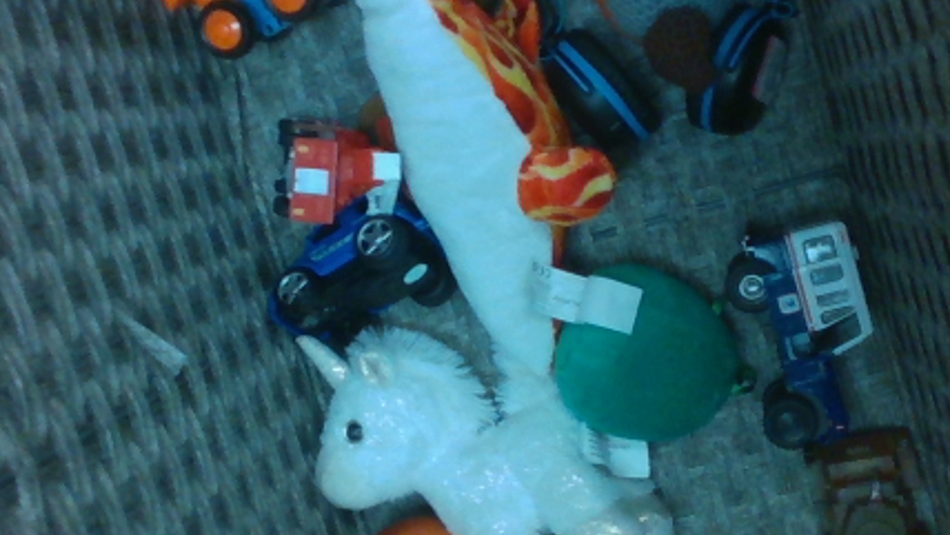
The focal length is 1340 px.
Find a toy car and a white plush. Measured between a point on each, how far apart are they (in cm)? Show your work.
Toy car: pixel (802, 274), depth ≈ 37.6 cm
White plush: pixel (411, 420), depth ≈ 40.4 cm
Difference in the image plane ≈ 11.8 cm
Depth difference = 40.4 - 37.6 = 2.8 cm
Straight-line distance = √(difference in the image plane² + depth difference²) = √(11.8² + 2.8²) = 12.1 cm
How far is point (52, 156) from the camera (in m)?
0.329
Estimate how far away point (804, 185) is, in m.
0.386
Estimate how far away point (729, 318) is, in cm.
39.8
